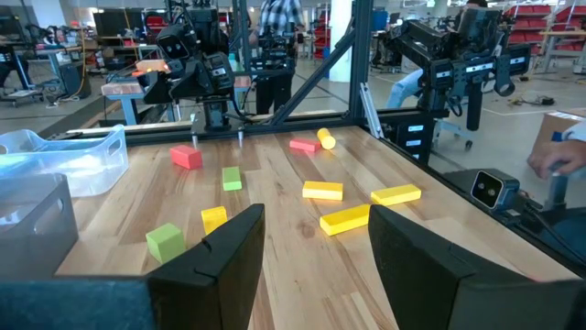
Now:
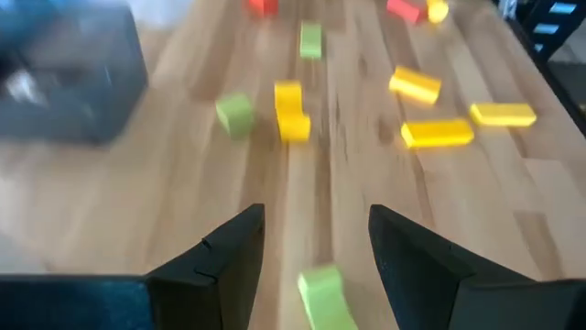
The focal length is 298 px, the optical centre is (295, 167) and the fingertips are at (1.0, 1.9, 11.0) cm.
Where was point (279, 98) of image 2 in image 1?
[207, 220]
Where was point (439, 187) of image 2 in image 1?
[364, 260]
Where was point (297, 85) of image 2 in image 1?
[221, 208]
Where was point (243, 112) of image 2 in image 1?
[172, 235]
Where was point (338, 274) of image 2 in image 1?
out of view
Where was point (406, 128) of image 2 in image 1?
[322, 220]
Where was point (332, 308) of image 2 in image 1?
out of view
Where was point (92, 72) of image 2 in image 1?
[19, 225]
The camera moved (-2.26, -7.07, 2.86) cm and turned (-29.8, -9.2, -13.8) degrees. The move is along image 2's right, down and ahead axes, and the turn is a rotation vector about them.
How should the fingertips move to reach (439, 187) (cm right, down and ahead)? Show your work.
Match in image 1: (364, 260)
Lens distortion: small
With the camera's turn undone = (364, 260) rotated by (29.8, 9.2, 13.8) degrees = (408, 123)
Disparity in y = 123 - 187 = -64 px
Pixels from centre = 123 - 167 = -44 px
Depth = (focal length * move down - pixels from centre * move ahead) / disparity = (298 * (-7.07) - (-44) * 2.86) / (-64) = (-2106.86 - (-125.84)) / (-64) = -1981.02 / (-64) = 31.0 cm
Right of the camera = (x - centre x) * depth / focal length = (439 - 295) * 31.0 / 298 = 15.0 cm
Down from the camera = (y - centre y) * depth / focal length = (187 - 167) * 31.0 / 298 = 2.1 cm
From the fingertips = (right, down, depth) - fingertips = (15.0, 2.1, 31.0) - (1.0, 1.9, 11.0) = (14.0, 0.2, 20.0) cm
Between the fingers? no
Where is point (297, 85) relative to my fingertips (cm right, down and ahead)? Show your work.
Match in image 1: (221, 208)
Lens distortion: small
With the camera's turn undone = (221, 208) rotated by (29.8, 9.2, 13.8) degrees = (279, 34)
Disparity in y = 34 - 85 = -51 px
Pixels from centre = 34 - 167 = -133 px
Depth = (focal length * move down - pixels from centre * move ahead) / disparity = (298 * (-7.07) - (-133) * 2.86) / (-51) = (-2106.86 - (-380.38)) / (-51) = -1726.48 / (-51) = 33.9 cm
Right of the camera = (x - centre x) * depth / focal length = (297 - 295) * 33.9 / 298 = 0.2 cm
Down from the camera = (y - centre y) * depth / focal length = (85 - 167) * 33.9 / 298 = -9.3 cm
From the fingertips = (right, down, depth) - fingertips = (0.2, -9.3, 33.9) - (1.0, 1.9, 11.0) = (-0.8, -11.2, 22.9) cm
Between the fingers? no
